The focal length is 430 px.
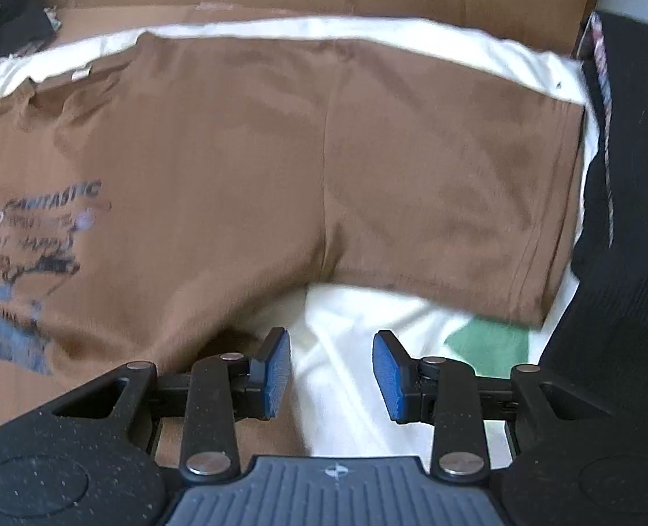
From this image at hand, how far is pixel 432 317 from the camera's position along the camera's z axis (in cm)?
23.0

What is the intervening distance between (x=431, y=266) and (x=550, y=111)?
155 mm

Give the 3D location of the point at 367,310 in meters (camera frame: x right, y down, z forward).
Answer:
(0.024, 0.026, 0.236)

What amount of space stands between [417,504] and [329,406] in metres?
0.171

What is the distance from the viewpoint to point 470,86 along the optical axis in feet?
0.950

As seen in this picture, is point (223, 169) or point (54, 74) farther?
point (54, 74)

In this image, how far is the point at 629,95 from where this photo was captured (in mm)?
168

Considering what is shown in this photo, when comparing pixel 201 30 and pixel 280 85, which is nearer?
pixel 280 85

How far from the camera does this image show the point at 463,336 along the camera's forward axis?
223 mm

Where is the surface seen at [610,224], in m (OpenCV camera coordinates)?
(0.126, -0.015, 0.157)

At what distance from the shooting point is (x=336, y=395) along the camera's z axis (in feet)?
0.718

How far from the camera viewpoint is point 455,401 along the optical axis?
0.078m

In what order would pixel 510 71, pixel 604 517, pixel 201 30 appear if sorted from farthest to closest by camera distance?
pixel 201 30, pixel 510 71, pixel 604 517

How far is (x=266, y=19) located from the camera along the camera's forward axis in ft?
1.349

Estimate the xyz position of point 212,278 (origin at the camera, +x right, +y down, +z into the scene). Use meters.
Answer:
(-0.070, 0.010, 0.261)

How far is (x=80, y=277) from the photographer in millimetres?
277

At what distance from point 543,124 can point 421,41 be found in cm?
13.8

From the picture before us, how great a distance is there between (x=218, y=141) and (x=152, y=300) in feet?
0.439

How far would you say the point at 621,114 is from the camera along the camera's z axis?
0.166 metres

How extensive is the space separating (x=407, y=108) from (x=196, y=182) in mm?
164

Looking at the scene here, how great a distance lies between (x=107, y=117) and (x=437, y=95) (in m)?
0.297

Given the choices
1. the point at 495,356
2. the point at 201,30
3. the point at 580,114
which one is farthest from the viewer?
the point at 201,30

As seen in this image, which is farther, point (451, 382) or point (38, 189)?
point (38, 189)
